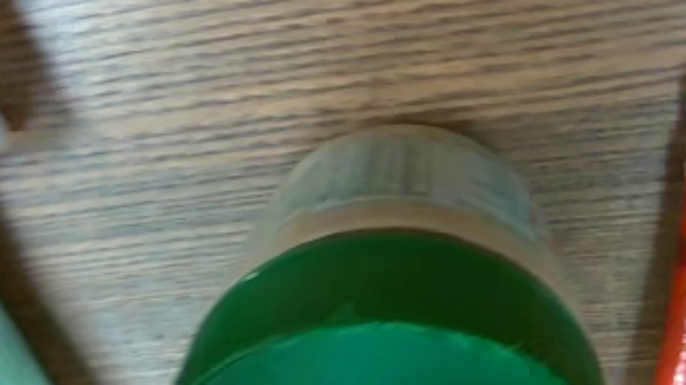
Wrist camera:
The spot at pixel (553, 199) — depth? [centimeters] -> The depth is 15.8 cm.
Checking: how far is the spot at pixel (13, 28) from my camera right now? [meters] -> 0.158 m.
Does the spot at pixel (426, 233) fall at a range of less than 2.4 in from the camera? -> Nope
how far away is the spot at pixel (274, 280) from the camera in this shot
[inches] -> 3.6 in, roughly.
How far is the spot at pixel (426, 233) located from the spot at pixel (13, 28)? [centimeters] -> They're about 11.4 cm apart.
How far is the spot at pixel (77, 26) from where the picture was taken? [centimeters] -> Roughly 15.6 cm from the viewpoint.
